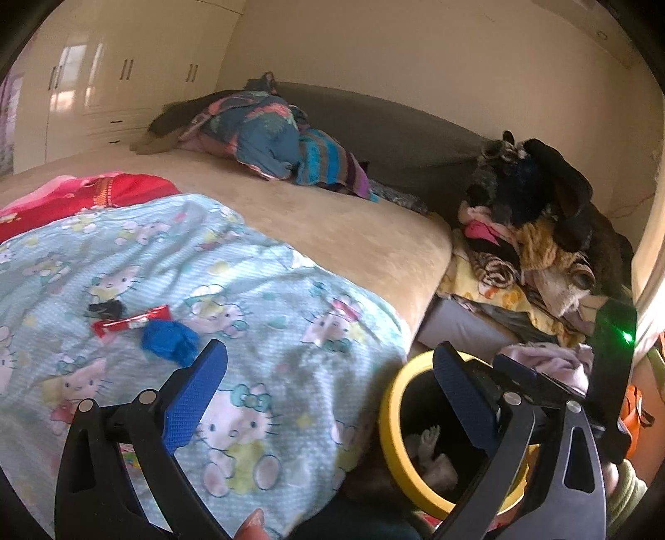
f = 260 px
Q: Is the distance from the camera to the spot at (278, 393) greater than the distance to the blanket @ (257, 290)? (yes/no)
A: no
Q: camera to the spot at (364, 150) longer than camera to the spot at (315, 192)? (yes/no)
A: yes
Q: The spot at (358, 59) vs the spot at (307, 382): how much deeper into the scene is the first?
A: About 47 inches.
